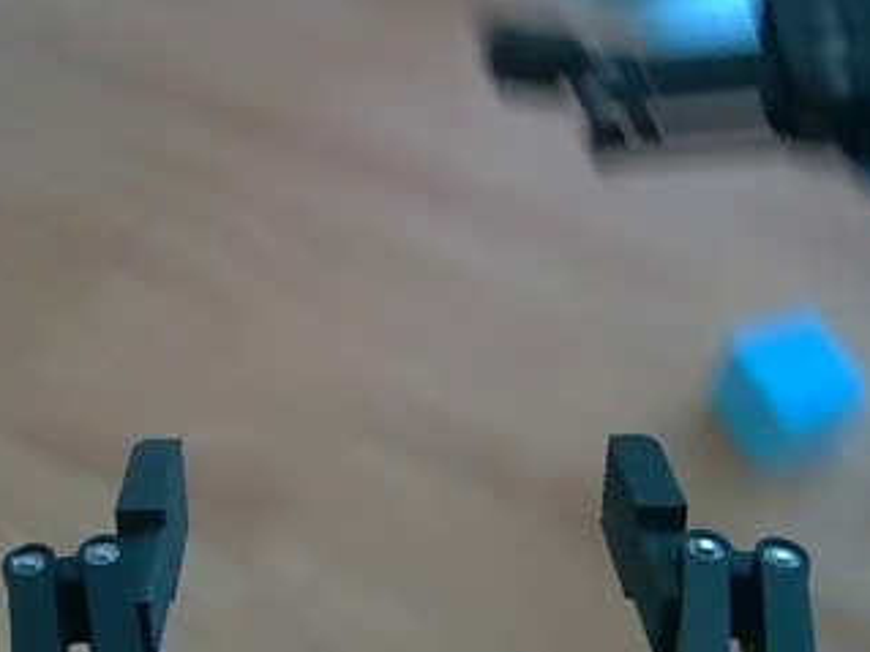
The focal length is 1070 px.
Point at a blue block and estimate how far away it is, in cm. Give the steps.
Pixel: (786, 396)
Edge pixels: (725, 429), (843, 350)
Size in pixels = √((843 - 725)² + (429 - 350)²) = 142 px
Physical size ≈ 4.3 cm
Distance = focal length · physical size / size in pixels = 1070 · 4.3 / 142 = 32.4 cm
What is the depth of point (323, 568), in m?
0.308
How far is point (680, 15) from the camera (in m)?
1.360
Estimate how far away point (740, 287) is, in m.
0.382
